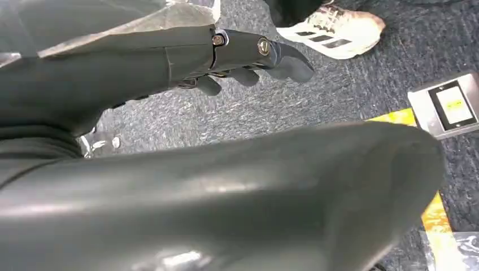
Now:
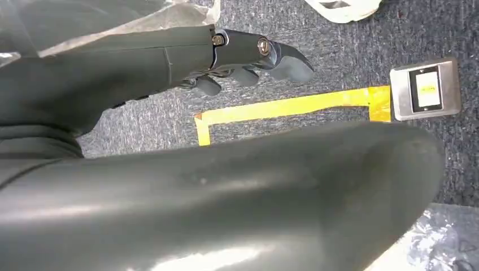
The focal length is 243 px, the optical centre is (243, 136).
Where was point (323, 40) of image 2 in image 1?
[332, 77]
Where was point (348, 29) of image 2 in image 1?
[355, 62]
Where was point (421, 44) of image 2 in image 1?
[433, 63]
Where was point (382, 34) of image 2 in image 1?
[389, 61]
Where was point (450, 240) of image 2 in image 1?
out of view
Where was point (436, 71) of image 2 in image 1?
[458, 86]
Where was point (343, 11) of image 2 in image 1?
[346, 47]
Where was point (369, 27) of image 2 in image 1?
[375, 58]
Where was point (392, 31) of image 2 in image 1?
[399, 57]
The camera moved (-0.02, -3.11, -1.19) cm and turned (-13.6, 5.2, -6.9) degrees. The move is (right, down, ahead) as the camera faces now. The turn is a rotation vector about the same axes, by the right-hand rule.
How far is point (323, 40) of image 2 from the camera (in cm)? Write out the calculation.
Same point in image 1: (332, 77)
Lens distortion: small
With the camera's turn undone = (332, 77) rotated by (13.6, -5.2, 6.9) degrees = (324, 25)
Shift in y = 25 - 40 = -15 px
Pixels from centre = 25 - 136 = -111 px
Depth = (focal length × move down - pixels from centre × move ahead) / shift = (243 × (-3.11) - (-111) × (-1.19)) / (-15) = (-755.73 - 132.09) / (-15) = -887.82 / (-15) = 59.2 cm
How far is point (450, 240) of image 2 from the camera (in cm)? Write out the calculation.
Same point in image 1: out of view, so can't triangulate
Depth by eye ≈ 53.4 cm
